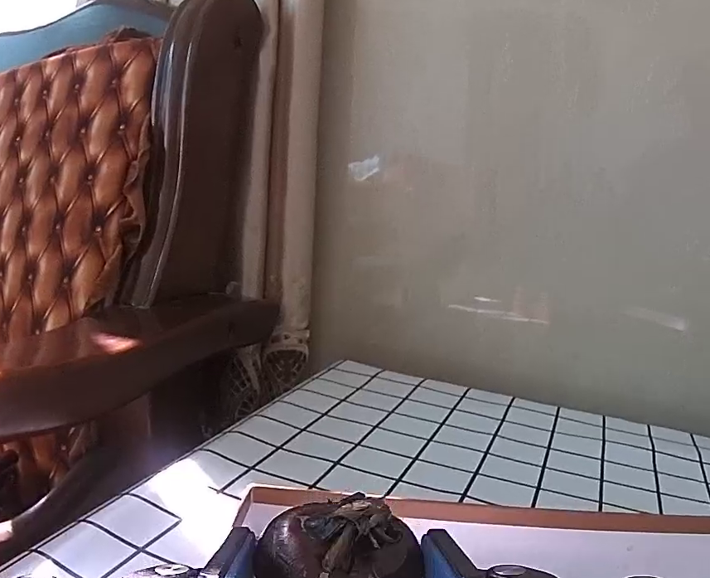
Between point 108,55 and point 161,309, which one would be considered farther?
point 108,55

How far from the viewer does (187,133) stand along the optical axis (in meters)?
0.561

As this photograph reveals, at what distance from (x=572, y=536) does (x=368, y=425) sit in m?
0.243

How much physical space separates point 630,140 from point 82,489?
0.610 metres

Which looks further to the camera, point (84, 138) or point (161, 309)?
point (84, 138)

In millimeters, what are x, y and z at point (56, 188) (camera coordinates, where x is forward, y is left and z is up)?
(582, 303, 113)

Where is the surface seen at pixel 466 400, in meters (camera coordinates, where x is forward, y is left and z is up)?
(0.582, -0.107, -0.105)

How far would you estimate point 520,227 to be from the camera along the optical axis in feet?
2.031

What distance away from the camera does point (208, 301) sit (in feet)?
1.911

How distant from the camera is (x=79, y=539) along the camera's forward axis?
0.297 metres

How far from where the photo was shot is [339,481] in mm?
400

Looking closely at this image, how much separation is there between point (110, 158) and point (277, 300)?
23.9 cm

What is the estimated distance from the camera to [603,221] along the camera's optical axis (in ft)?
1.923

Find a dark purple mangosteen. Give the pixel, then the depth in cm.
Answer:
[339,572], 12.0 cm

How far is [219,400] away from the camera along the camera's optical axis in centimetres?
62.9

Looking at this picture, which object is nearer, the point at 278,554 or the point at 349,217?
the point at 278,554

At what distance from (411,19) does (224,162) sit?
0.836 feet

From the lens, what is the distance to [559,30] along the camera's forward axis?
0.578 m
